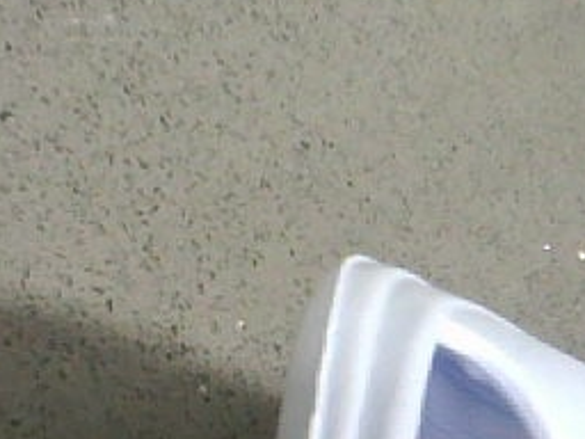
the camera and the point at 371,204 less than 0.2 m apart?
No
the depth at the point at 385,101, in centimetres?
~41.1 cm
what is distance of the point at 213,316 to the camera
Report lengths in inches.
~11.9 in
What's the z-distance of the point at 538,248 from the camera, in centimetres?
~45.0 cm
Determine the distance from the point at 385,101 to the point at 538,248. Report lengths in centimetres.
~9.3 cm
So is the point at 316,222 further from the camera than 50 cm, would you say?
No
